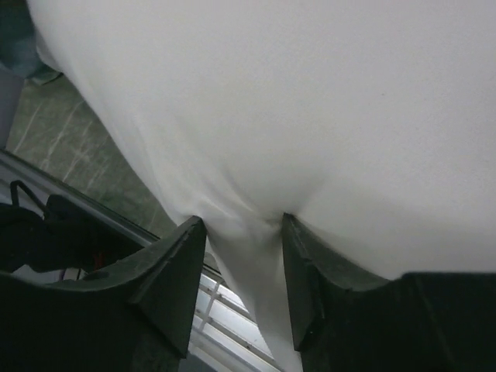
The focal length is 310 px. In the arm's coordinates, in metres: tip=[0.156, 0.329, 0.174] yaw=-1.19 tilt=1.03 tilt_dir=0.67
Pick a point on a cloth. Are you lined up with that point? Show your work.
Cloth: pixel (339, 114)
Going straight down, the gripper lands at: (248, 221)
Offset right in the image: about 0.048 m
Offset up in the image: about 0.045 m
Image right, in the arm's axes = (cos(yaw), sin(yaw)) = (cos(-1.19), sin(-1.19)) = (0.372, -0.928)
Image up, in the arm's axes = (-sin(yaw), cos(yaw)) = (0.928, 0.372)
Move = offset right * image right + offset up * image up = 0.048 * (0.372, -0.928) + 0.045 * (0.928, 0.372) = (0.060, -0.028) m
Goal = tip + move = (0.156, 0.329) + (0.060, -0.028) = (0.216, 0.301) m
Length of the move = sqrt(0.060^2 + (-0.028)^2) = 0.066 m
Lined up (within 0.02 m)? 0.066 >= 0.02, so no
